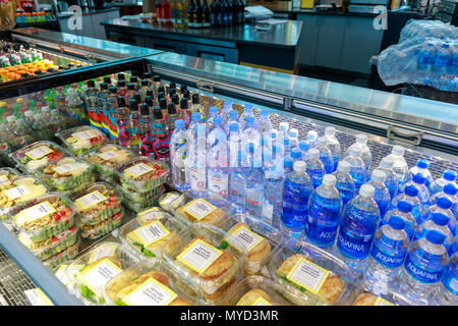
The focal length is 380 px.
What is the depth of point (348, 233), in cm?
67.6
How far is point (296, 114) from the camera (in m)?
0.862
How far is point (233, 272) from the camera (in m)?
0.645
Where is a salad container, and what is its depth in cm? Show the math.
Pixel: (152, 283)
Endpoints: (106, 284), (199, 289)
Apparent span = sqrt((199 - 106)^2 + (289 - 284)^2) = 93 px
True span: about 15.4 cm
Depth = focal length * true span / apparent span = 380 * 15.4 / 93 = 62.9 cm
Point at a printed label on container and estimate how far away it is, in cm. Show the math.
Pixel: (150, 294)
Endpoints: (122, 300), (174, 292)
Apparent span = sqrt((174 - 122)^2 + (300 - 292)^2) = 53 px
True span: about 8.1 cm
Depth = focal length * true span / apparent span = 380 * 8.1 / 53 = 58.1 cm
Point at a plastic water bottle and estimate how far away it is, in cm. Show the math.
Pixel: (358, 228)
Endpoints: (351, 267), (366, 184)
Apparent span = sqrt((366 - 351)^2 + (267 - 184)^2) = 84 px
True span: about 14.9 cm
Depth = focal length * true span / apparent span = 380 * 14.9 / 84 = 67.4 cm
